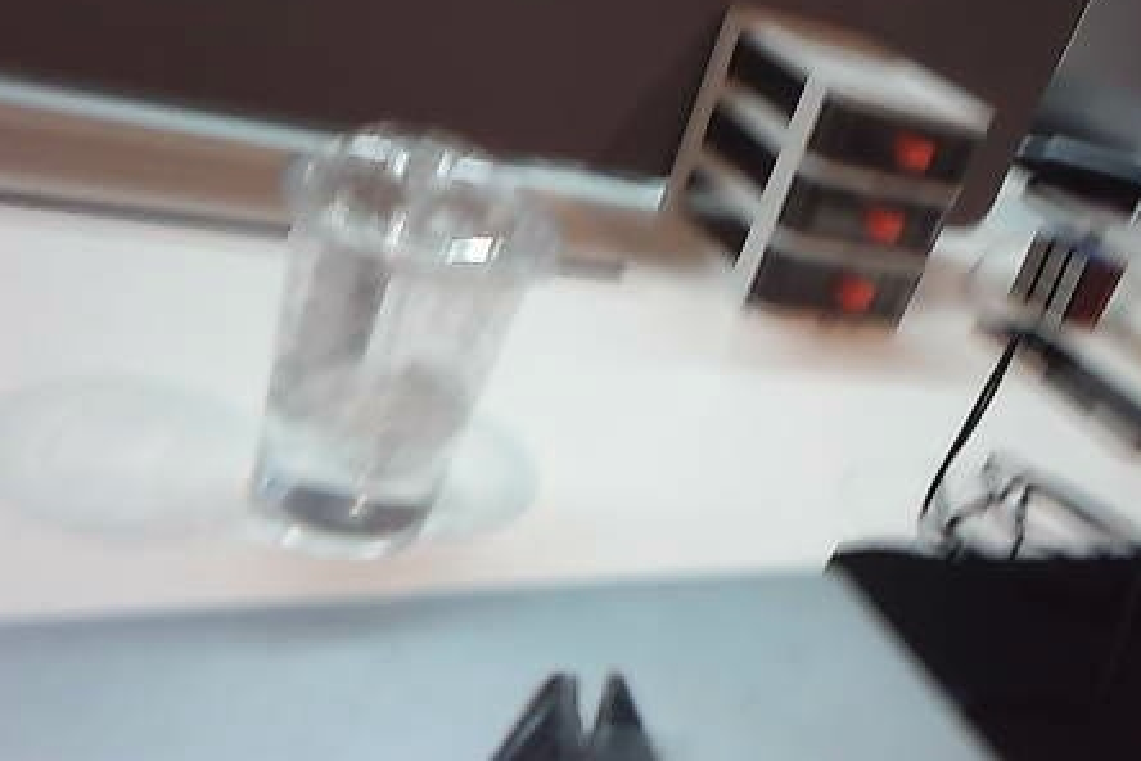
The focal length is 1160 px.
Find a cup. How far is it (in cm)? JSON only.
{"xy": [417, 253], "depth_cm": 35.9}
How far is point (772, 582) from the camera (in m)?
0.444
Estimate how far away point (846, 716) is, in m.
0.391
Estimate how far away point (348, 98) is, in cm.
72.7
